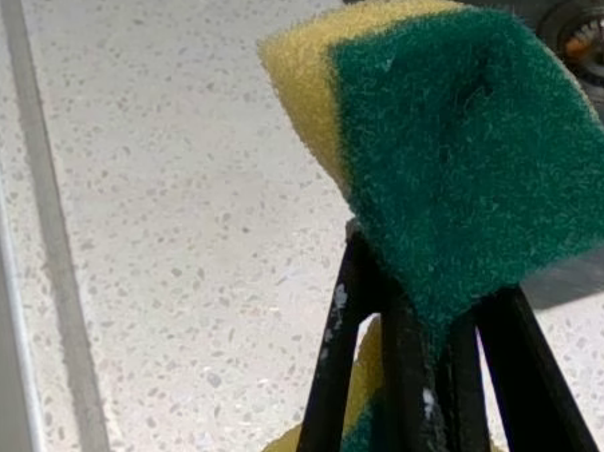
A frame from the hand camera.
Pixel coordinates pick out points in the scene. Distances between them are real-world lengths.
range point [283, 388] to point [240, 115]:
13.9 cm
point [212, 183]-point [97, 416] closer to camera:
Point [97, 416]
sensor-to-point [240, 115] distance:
42.5 cm
